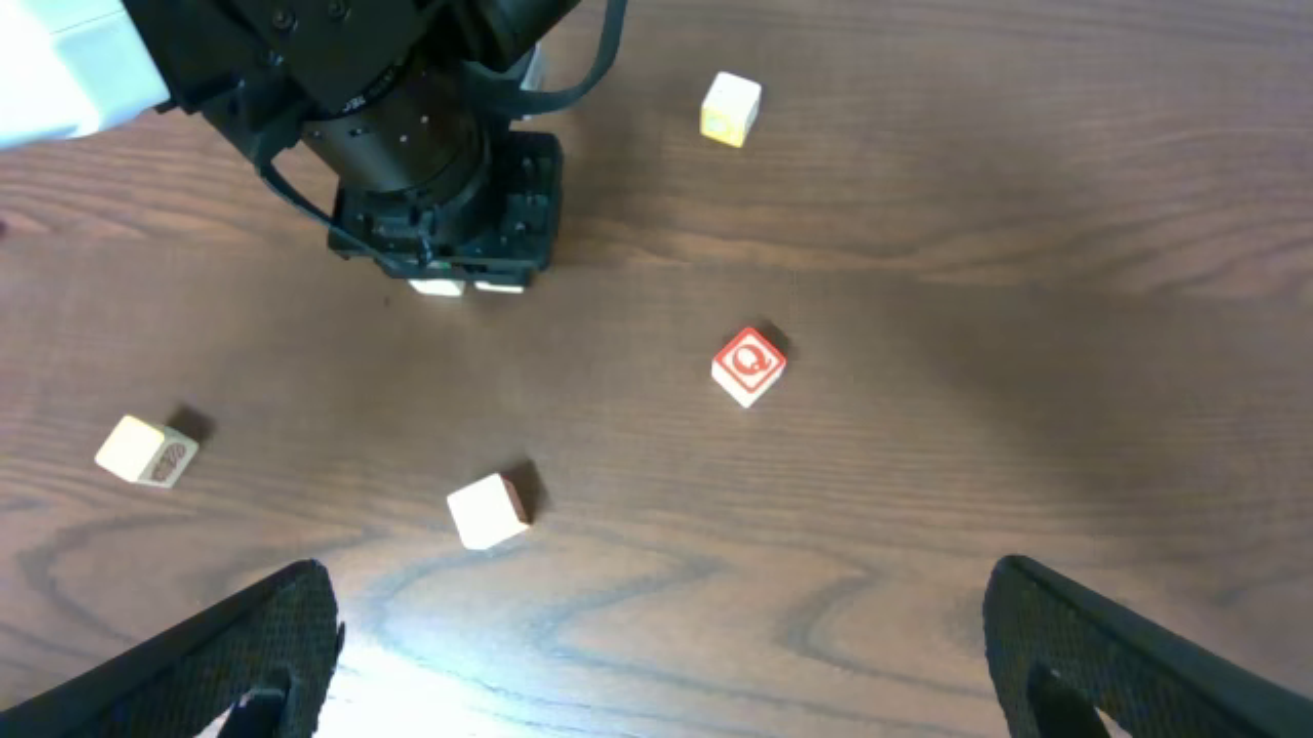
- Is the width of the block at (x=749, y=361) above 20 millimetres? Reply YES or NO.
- YES
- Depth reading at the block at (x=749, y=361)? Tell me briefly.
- 373 millimetres, roughly.
